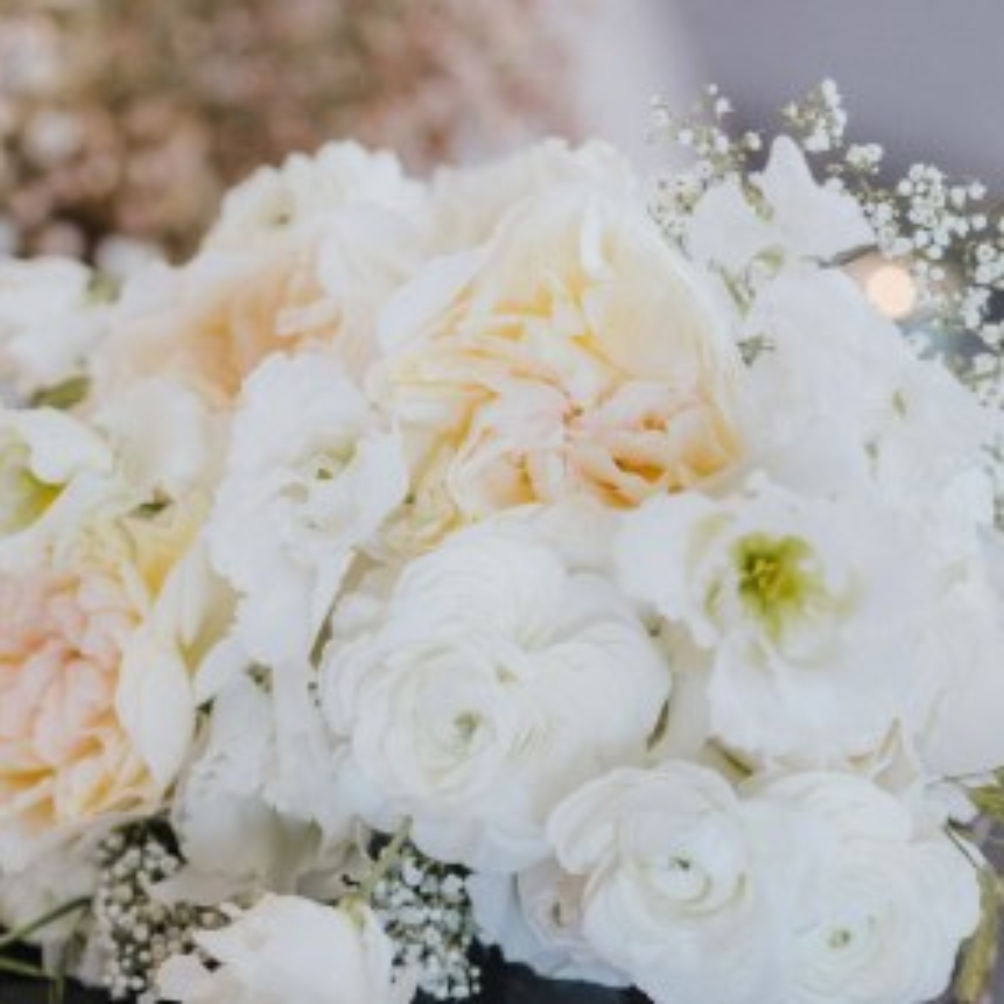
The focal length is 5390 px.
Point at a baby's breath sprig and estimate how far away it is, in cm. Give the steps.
Location: (141, 911)
Edges: (138, 998), (145, 823)
Apparent size = sqrt((145 - 138)^2 + (998 - 823)^2) = 175 px
Real size: about 3.5 cm
Distance = focal length * real size / apparent size = 5390 * 3.5 / 175 = 107.8 cm
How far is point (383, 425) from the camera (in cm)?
107.1
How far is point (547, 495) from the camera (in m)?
1.061
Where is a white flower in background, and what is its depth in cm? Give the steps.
Location: (561, 362)
Edges: (376, 383), (732, 341)
Apparent size = sqrt((732 - 376)^2 + (383 - 341)^2) = 358 px
Real size: about 7.1 cm
Distance = focal length * real size / apparent size = 5390 * 7.1 / 358 = 106.9 cm
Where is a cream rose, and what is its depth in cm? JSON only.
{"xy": [40, 669], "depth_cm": 108.7}
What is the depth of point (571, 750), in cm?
105.3
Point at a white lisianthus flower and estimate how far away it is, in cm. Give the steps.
Location: (488, 694)
Edges: (358, 806), (610, 585)
Apparent size = sqrt((610 - 358)^2 + (806 - 585)^2) = 335 px
Real size: about 6.5 cm
Distance = focal length * real size / apparent size = 5390 * 6.5 / 335 = 104.6 cm
